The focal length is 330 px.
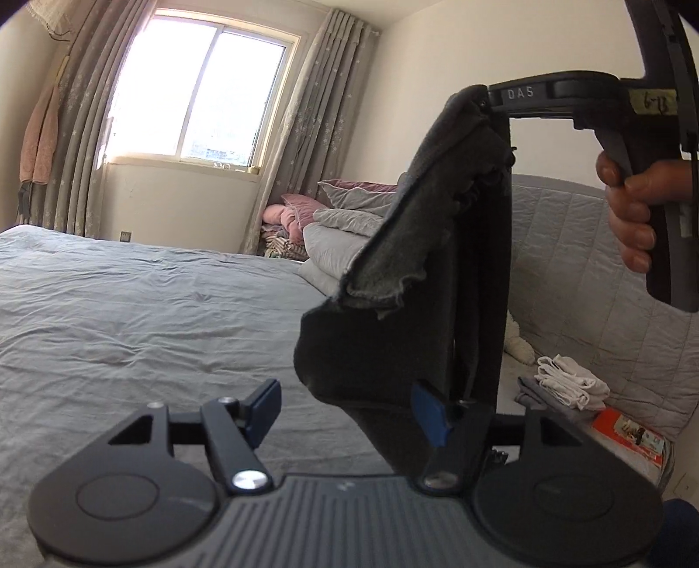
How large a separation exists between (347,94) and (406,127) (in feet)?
2.741

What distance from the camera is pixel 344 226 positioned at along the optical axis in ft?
3.898

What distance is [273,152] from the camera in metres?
2.262

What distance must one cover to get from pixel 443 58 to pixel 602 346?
6.298ft

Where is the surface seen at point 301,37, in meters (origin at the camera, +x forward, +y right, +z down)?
(2.047, -0.365, -2.291)

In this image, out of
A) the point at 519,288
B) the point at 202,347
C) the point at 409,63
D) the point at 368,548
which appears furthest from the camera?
the point at 409,63

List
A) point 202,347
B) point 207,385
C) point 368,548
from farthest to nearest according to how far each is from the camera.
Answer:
point 202,347
point 207,385
point 368,548

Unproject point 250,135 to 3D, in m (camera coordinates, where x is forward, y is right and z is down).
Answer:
(2.374, -0.781, -1.432)

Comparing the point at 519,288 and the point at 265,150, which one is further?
the point at 265,150

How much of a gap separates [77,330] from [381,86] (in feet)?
8.638

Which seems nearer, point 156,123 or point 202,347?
point 202,347

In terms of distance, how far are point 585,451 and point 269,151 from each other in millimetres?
2672

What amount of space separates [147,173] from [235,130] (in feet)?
2.618

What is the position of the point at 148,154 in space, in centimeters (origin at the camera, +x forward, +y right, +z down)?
(194.4, -148.4, -115.8)

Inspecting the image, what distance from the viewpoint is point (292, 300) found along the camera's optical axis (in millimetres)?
1036

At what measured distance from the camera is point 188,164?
2105 millimetres

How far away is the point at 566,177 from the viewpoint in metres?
0.992

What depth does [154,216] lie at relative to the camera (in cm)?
212.3

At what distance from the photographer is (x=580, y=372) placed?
2.054 ft

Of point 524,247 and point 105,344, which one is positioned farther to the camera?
point 524,247

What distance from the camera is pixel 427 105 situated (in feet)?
5.682

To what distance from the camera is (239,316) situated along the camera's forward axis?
784 mm

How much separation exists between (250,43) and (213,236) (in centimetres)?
172.8
